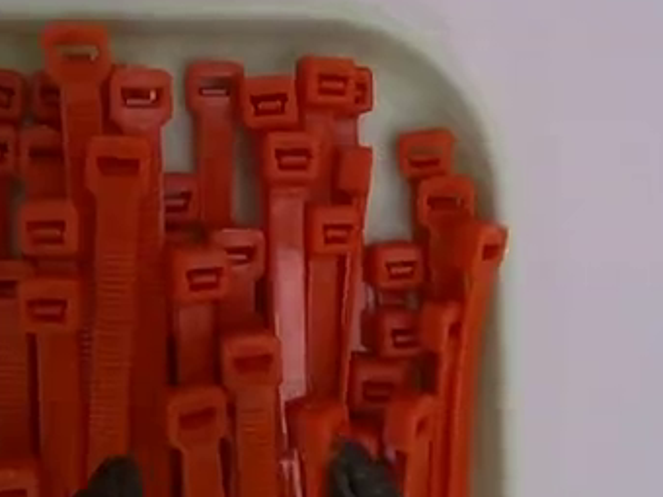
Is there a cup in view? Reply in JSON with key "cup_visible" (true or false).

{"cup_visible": false}

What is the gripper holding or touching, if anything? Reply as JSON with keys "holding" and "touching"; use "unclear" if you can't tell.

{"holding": null, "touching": "unclear"}

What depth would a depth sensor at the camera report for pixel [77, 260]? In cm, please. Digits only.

11.0

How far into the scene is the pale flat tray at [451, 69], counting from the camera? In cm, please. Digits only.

13.9

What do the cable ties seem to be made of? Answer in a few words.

Reddish-orange plastic

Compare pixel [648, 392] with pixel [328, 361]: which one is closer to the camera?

pixel [328, 361]

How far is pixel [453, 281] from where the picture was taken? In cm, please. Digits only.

13.6

